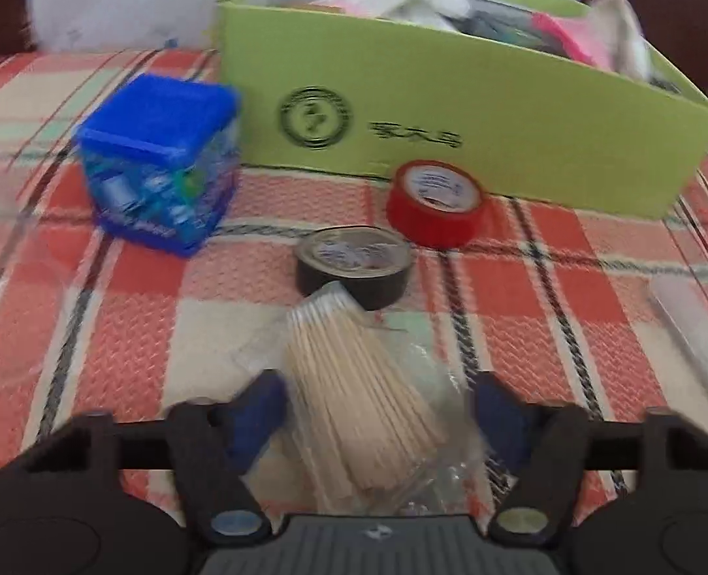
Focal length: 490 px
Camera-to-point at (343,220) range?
Approximately 22.6 cm.
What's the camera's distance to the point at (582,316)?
Approximately 20.6 cm.
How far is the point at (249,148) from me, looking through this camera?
Approximately 23.4 cm.
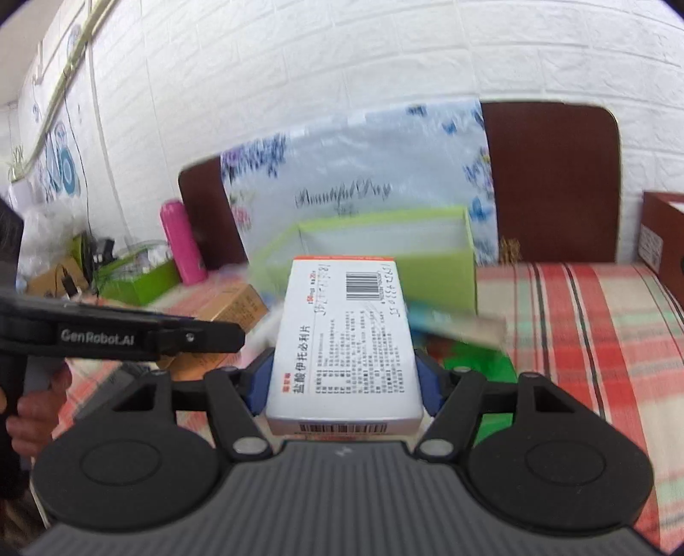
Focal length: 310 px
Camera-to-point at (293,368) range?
Approximately 12.5 cm.
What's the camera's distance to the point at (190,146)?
Approximately 61.0 cm.
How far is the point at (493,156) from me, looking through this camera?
Approximately 40.5 cm.
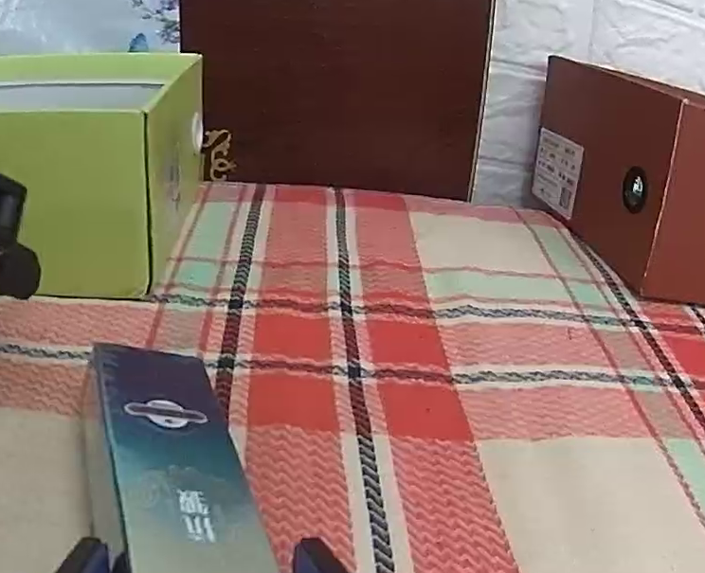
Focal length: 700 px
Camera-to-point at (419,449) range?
Approximately 24.0 cm.
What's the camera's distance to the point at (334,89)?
Approximately 47.1 cm.
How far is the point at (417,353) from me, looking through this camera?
Approximately 29.9 cm.
